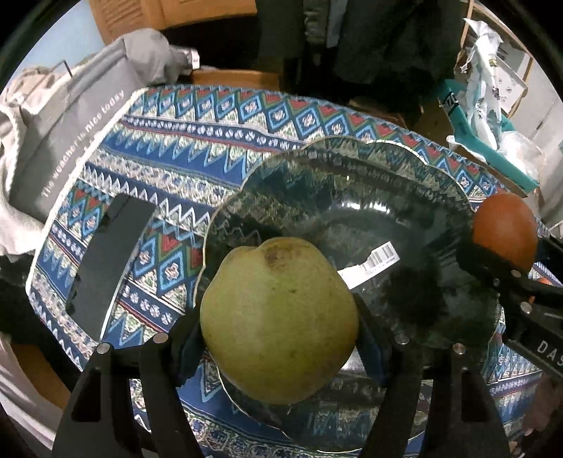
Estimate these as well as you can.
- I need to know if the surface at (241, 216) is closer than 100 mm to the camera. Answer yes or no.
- no
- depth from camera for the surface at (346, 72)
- roughly 332 mm
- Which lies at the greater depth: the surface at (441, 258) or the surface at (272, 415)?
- the surface at (441, 258)
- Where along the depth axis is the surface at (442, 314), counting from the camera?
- roughly 148 mm
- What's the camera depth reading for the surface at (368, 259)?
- roughly 179 mm
